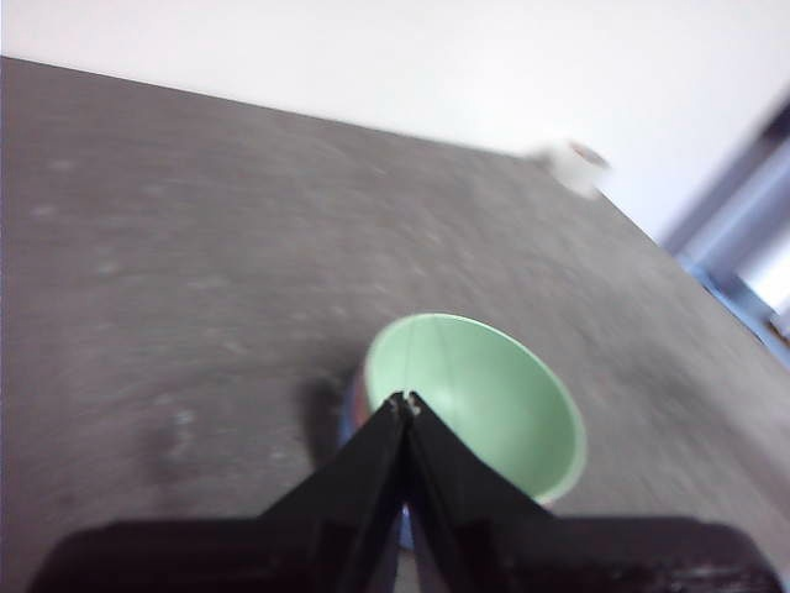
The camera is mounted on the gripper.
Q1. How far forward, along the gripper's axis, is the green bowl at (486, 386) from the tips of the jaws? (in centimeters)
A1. about 27.9 cm

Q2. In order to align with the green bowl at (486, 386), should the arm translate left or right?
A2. right

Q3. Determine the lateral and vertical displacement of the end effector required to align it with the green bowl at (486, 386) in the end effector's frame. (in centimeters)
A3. right: 6.3 cm, down: 14.7 cm

